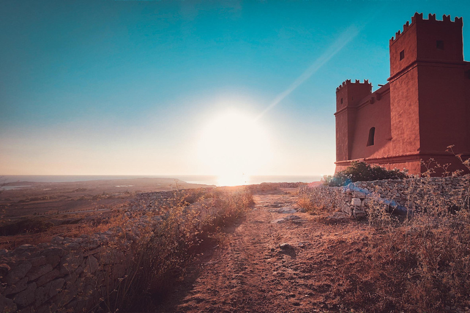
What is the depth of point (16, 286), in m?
2.176
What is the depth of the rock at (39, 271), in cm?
237.5
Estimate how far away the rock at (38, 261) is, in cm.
239.5
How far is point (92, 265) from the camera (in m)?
2.895
